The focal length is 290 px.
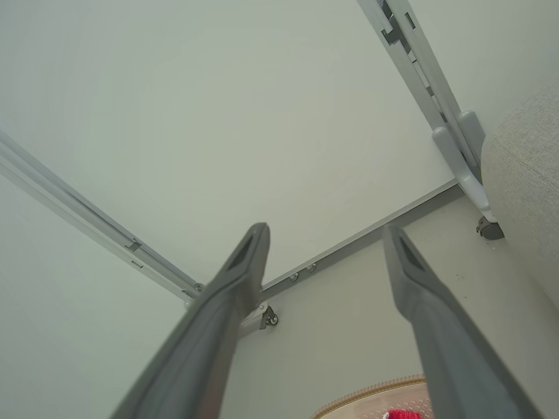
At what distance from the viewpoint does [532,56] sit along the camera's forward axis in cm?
54.6

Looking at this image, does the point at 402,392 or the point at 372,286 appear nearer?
the point at 402,392

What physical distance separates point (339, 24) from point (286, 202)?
0.473 metres

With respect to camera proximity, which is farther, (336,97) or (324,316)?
(324,316)

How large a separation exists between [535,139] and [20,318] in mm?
991

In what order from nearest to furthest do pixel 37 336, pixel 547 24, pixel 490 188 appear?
pixel 490 188, pixel 547 24, pixel 37 336

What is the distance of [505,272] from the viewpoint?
533mm

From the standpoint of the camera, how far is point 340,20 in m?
0.592

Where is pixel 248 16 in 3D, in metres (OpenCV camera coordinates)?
(-0.066, -0.420, 0.621)

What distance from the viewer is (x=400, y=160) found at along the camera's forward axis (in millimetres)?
729

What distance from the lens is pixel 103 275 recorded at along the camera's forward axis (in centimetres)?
85.1

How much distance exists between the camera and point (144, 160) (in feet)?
2.818

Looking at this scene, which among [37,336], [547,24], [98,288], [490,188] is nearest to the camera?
[490,188]

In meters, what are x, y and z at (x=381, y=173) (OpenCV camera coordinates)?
(0.280, -0.100, 0.757)

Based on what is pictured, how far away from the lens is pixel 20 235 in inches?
29.94

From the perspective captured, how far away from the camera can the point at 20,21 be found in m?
0.700

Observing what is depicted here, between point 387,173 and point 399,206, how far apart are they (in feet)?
0.386

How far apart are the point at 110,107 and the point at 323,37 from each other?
1.867 feet

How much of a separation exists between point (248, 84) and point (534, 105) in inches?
22.58

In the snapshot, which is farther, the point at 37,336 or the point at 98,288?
the point at 98,288

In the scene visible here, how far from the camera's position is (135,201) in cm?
94.3

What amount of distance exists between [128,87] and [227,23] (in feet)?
0.990

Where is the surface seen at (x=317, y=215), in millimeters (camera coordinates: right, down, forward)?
(116, 18, 865)
